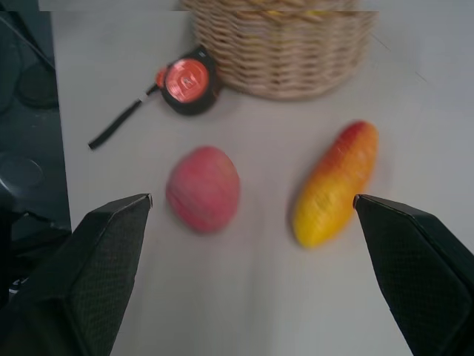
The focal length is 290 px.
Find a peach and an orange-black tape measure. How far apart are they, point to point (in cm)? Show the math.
Peach: pixel (203, 187), depth ~ 21.9 cm
Orange-black tape measure: pixel (188, 83), depth ~ 28.9 cm
Gap in the image plane ~ 10.3 cm
Depth gap = 28.9 - 21.9 = 7.0 cm
Distance = sqrt(gap in the image plane**2 + depth gap**2) = sqrt(10.3**2 + 7.0**2) = 12.5 cm
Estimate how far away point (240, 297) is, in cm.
22.5
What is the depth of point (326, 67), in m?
0.287
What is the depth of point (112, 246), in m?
0.071
